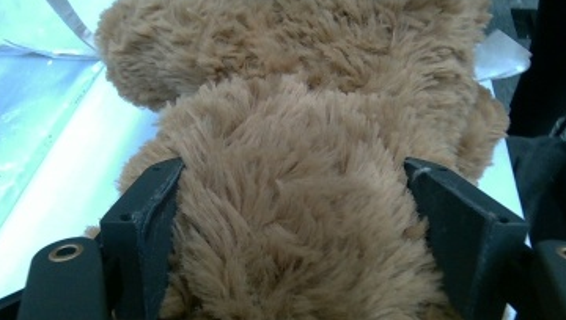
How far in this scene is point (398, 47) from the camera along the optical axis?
0.131m

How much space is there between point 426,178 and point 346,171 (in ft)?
0.065

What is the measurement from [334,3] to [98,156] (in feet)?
0.601

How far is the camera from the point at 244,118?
0.100 meters

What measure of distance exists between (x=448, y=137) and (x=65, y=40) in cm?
30.5

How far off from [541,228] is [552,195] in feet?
0.096

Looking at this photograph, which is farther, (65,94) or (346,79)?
(65,94)

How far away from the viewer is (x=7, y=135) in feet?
0.785

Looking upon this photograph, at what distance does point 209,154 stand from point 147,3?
0.323 ft

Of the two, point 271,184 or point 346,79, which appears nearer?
point 271,184

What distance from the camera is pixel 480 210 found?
0.235ft

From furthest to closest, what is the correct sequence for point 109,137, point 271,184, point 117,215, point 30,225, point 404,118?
point 109,137
point 30,225
point 404,118
point 271,184
point 117,215

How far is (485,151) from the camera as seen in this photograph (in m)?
0.150

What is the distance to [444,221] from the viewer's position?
8.2 centimetres

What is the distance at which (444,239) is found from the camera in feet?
0.267

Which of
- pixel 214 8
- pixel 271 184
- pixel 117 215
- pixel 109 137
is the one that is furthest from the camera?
pixel 109 137

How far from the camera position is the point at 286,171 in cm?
8.9

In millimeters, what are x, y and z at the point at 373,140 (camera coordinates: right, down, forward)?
(26, -6, 99)

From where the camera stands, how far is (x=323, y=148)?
9.4cm

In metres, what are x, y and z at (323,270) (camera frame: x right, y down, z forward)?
(0.009, 0.026, 0.080)

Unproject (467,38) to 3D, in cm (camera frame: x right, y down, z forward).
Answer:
(7.6, -5.0, 14.4)

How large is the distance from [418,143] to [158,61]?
0.112m

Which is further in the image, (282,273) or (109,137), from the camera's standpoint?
(109,137)
